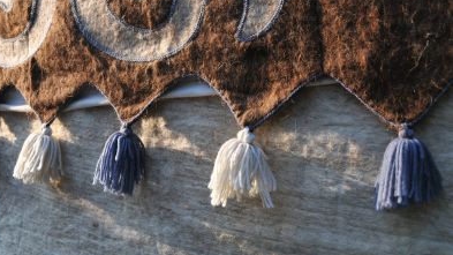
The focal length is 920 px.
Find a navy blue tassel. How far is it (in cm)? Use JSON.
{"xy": [406, 173], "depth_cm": 111.1}
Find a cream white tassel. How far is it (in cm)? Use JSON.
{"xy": [241, 172], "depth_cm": 118.5}
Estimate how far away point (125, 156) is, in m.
1.280
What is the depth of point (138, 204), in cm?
132.6
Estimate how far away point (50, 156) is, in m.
1.382
